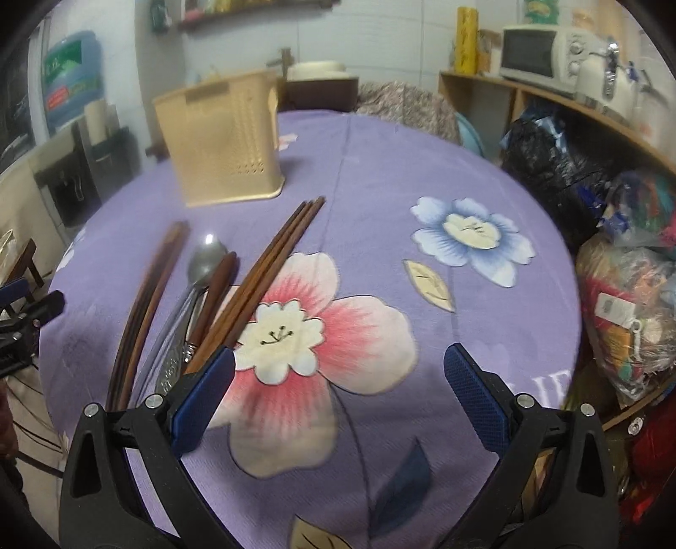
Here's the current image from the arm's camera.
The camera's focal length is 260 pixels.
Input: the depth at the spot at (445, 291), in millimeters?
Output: 190 mm.
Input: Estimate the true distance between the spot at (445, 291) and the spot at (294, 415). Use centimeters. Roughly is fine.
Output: 14 cm.
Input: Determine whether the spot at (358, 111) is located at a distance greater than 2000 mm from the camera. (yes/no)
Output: No.
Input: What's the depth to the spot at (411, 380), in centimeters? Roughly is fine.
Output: 14 cm.
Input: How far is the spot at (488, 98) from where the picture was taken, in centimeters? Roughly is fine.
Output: 87 cm.
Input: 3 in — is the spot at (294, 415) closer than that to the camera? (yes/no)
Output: No.
